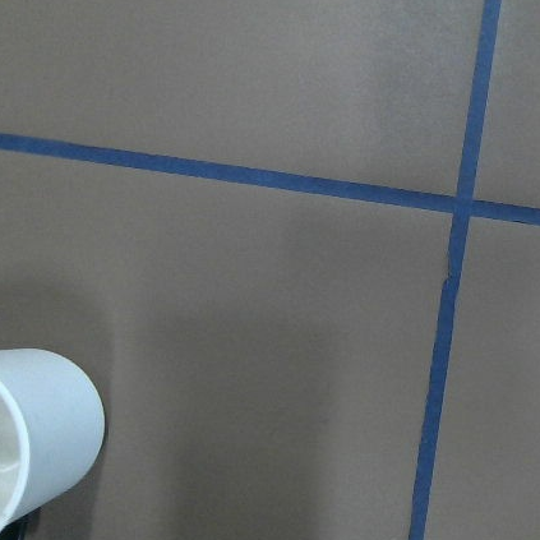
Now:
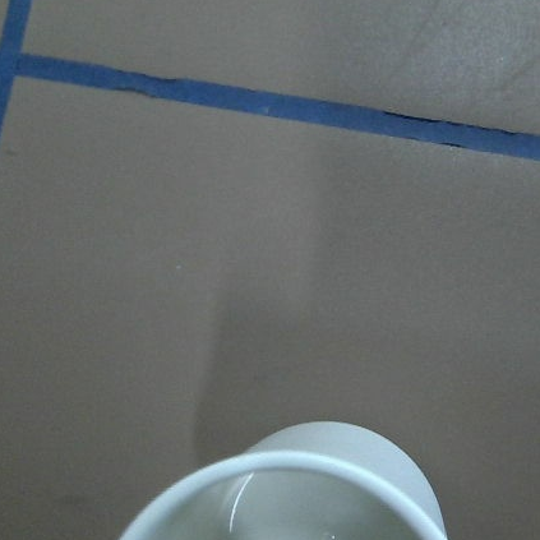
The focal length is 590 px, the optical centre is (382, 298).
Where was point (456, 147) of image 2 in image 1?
[117, 166]
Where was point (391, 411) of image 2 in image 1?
[77, 342]
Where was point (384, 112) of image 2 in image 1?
[69, 144]
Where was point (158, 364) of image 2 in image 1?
out of view
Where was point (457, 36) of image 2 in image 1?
[117, 91]
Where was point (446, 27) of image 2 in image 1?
[109, 85]
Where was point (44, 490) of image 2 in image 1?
out of view
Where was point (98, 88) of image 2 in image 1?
out of view
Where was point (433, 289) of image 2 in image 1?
[103, 261]
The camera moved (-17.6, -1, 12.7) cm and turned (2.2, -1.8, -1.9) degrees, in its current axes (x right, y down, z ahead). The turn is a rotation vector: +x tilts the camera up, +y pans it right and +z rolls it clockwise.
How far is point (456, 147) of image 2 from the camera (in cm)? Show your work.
In image 1: (117, 166)
Lens distortion: small
Without the rotation = (117, 166) rotated by (-2.2, 1.8, 1.9) degrees = (145, 183)
Shift in x = 145 - 456 = -311 px
Pixels from centre = 145 - 382 = -237 px
Depth = (focal length * move right - pixels from centre * move ahead) / shift = (590 * (-17.6) - (-237) * 12.7) / (-311) = (-10384 - (-3009.9)) / (-311) = -7374.1 / (-311) = 23.7 cm
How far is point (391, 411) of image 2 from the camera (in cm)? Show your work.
In image 1: (77, 342)
Lens distortion: small
Without the rotation = (77, 342) rotated by (-2.2, 1.8, 1.9) degrees = (98, 354)
Shift in x = 98 - 391 = -293 px
Pixels from centre = 98 - 382 = -284 px
Depth = (focal length * move right - pixels from centre * move ahead) / shift = (590 * (-17.6) - (-284) * 12.7) / (-293) = (-10384 - (-3606.8)) / (-293) = -6777.2 / (-293) = 23.1 cm
